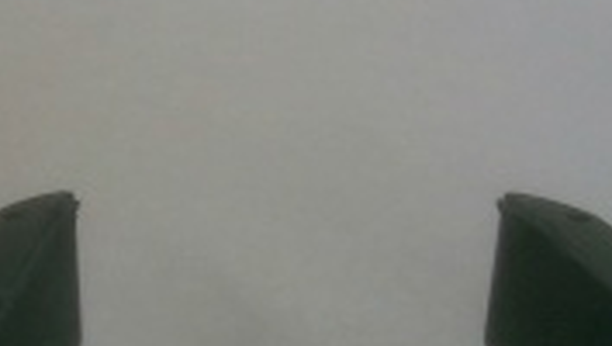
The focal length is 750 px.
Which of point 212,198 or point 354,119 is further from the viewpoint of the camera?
point 354,119

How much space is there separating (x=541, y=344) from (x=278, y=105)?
13.5 centimetres

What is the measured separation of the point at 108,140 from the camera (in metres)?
0.207

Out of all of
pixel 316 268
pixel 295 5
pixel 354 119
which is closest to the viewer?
pixel 316 268

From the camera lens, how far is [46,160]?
7.93 inches

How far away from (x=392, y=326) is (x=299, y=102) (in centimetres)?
7.6

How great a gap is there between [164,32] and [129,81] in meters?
0.024

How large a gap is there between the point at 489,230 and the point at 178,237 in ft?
0.252

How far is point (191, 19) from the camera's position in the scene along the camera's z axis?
0.243 m

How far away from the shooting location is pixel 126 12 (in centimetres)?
24.6

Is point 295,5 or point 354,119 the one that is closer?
point 354,119

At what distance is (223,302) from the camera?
174 millimetres

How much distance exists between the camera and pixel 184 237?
0.186m

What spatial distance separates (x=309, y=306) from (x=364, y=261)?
0.019 meters

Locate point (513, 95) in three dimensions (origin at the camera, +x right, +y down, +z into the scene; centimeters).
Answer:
(5.8, -2.2, 22.4)

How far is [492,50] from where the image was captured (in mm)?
237

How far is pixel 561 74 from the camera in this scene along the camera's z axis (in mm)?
230

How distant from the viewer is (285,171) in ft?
0.662

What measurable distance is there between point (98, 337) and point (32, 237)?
0.088 m

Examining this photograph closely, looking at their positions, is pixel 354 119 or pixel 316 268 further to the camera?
pixel 354 119

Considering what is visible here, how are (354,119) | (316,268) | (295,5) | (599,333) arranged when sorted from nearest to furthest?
(599,333)
(316,268)
(354,119)
(295,5)

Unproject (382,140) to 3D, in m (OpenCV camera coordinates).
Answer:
(0.020, -0.009, 0.211)

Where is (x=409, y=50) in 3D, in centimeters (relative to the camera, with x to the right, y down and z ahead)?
(3.1, -3.7, 23.6)
